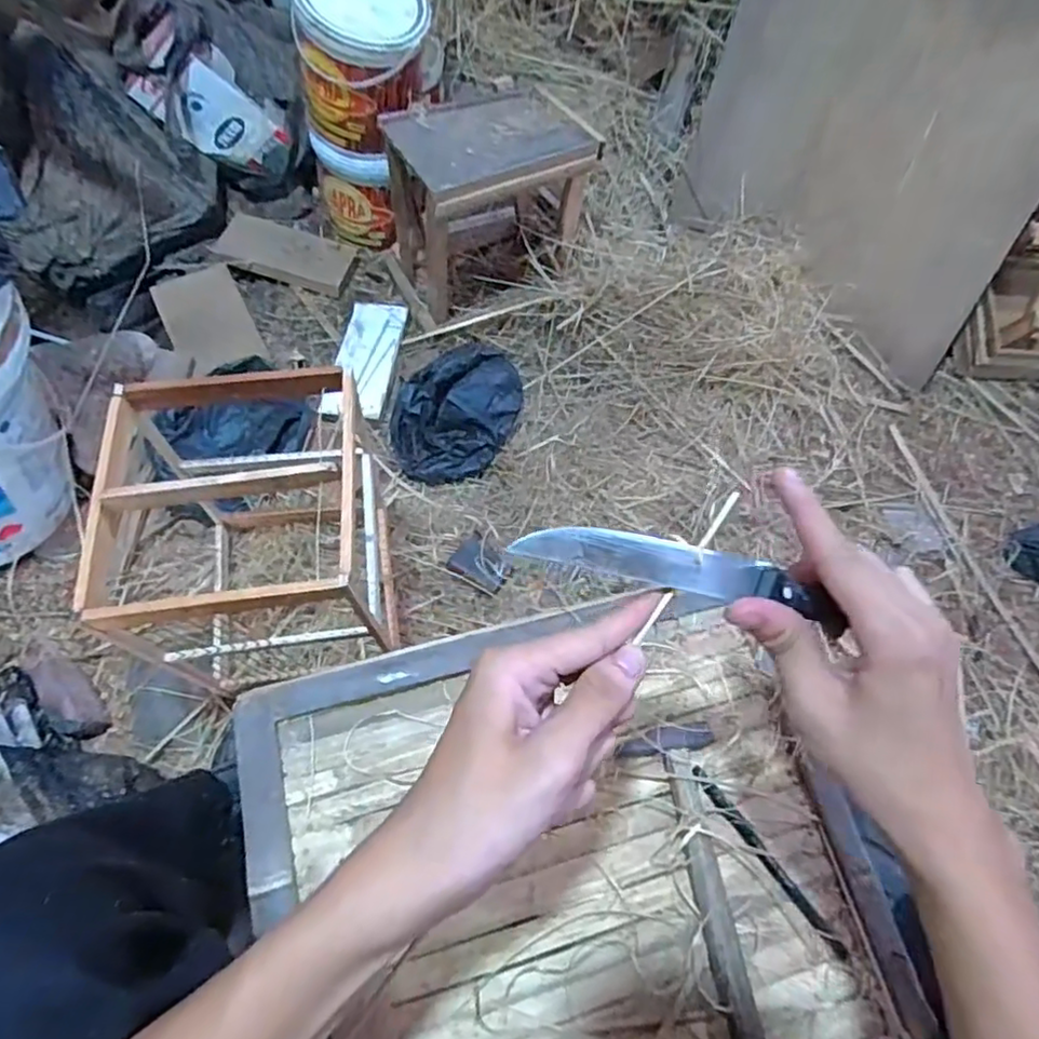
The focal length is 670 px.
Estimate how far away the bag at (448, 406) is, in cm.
100.0
